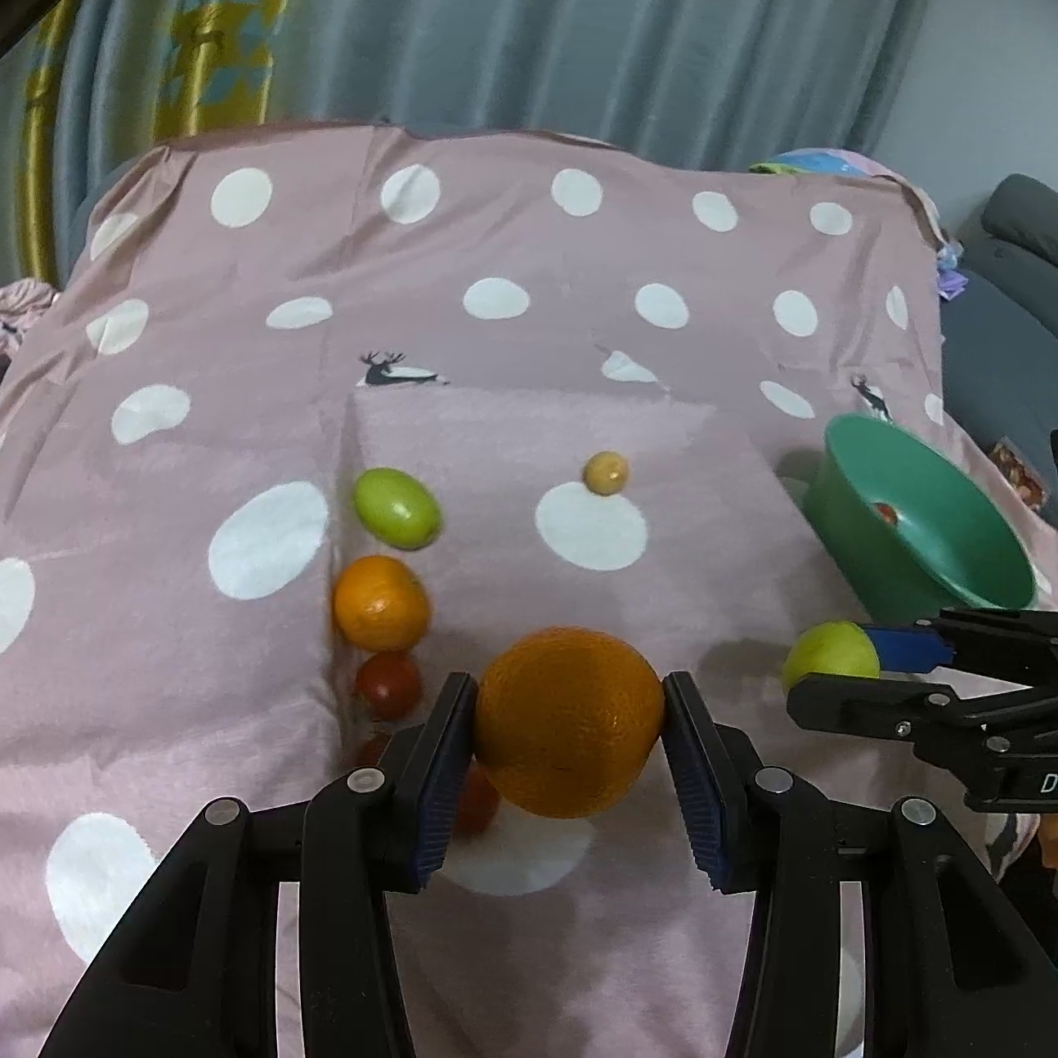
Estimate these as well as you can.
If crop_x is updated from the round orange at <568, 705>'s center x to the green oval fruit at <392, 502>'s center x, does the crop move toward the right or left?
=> Left.
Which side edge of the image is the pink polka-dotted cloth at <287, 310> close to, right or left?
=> Left.
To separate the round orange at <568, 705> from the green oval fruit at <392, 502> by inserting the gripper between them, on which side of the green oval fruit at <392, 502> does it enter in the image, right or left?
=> Right.
